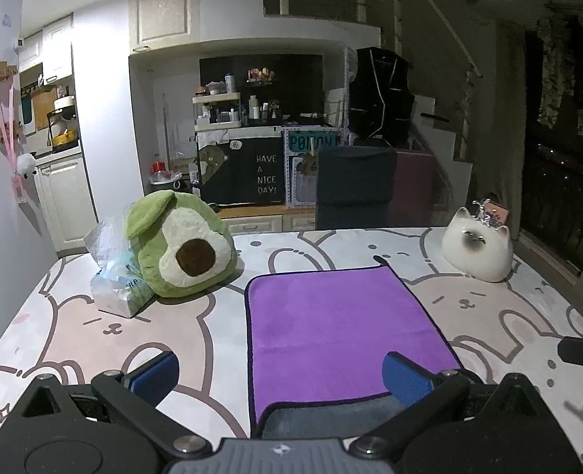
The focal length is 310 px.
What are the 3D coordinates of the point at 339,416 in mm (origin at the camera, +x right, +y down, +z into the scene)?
(54, 193, 293)

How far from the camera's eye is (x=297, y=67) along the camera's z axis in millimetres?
2220

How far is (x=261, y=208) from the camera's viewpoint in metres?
2.310

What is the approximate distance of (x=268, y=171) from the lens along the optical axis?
2.217m

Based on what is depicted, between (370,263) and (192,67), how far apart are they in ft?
7.429

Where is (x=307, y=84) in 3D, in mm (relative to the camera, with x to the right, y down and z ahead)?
(137, -1247, 2294)

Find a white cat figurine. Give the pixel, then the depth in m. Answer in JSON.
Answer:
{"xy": [478, 245], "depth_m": 0.557}

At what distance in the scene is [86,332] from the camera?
0.417 meters

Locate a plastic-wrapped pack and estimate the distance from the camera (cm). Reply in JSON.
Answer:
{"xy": [115, 282], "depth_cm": 43.7}

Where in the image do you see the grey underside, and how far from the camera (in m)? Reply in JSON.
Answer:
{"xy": [322, 418], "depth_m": 0.291}

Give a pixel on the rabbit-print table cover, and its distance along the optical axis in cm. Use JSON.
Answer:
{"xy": [95, 332], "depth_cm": 42.0}

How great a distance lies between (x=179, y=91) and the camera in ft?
7.165

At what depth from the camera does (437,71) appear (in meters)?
1.965

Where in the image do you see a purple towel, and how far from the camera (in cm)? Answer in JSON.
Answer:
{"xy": [343, 327], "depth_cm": 44.2}

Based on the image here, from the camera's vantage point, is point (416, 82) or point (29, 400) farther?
point (416, 82)

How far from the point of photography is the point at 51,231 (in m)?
2.017

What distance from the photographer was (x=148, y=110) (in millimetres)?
2075

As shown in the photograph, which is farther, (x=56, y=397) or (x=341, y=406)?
(x=341, y=406)

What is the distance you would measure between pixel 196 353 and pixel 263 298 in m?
0.151

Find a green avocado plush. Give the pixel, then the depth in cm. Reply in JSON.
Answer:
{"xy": [182, 245], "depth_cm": 49.1}

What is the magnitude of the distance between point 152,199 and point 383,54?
1991mm

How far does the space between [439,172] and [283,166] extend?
1268mm

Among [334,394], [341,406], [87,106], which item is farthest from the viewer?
[87,106]
